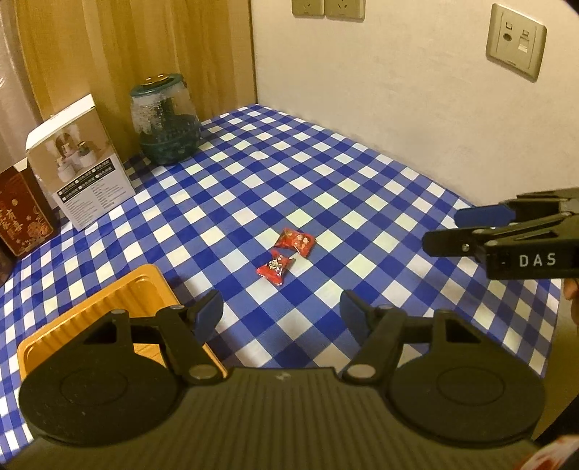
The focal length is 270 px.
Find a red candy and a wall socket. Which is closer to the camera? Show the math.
Red candy: pixel (274, 271), depth ≈ 30.9 cm
Wall socket: pixel (336, 8), depth ≈ 36.2 cm
Comparison: 30.9 < 36.2
Closer: red candy
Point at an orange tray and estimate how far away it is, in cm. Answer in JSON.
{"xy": [143, 291], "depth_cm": 25.9}
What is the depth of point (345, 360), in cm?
24.3
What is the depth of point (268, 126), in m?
0.58
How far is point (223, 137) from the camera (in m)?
0.56
